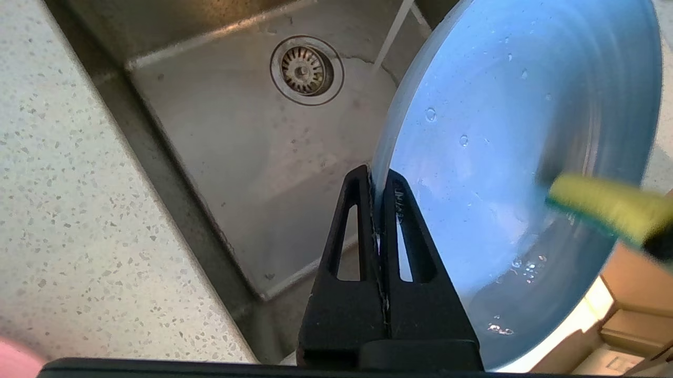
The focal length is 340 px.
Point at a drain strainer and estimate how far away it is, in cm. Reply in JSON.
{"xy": [307, 67], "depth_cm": 54.0}
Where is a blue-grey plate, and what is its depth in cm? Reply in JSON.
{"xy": [529, 95], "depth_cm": 18.5}
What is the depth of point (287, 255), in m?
0.480
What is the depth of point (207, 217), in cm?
44.8
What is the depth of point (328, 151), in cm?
52.8
